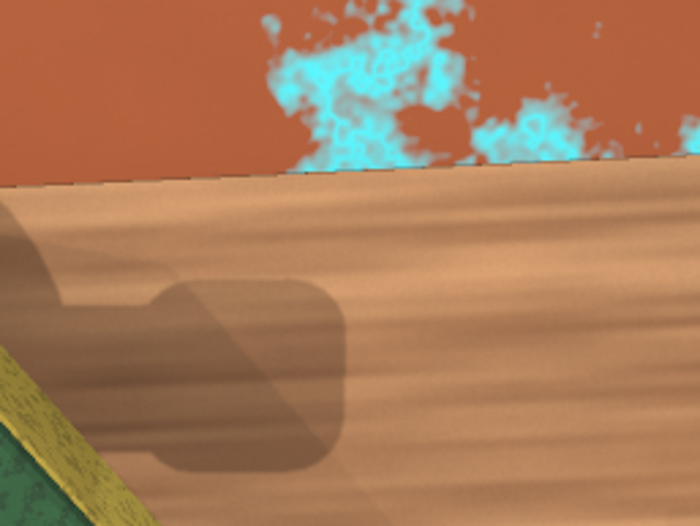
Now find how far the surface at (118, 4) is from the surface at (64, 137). Roughly 23 mm.
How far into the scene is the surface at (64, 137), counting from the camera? About 232 mm from the camera.
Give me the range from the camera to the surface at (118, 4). The camera is 228 mm from the surface at (118, 4).
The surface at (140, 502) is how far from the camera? Approximately 244 mm.
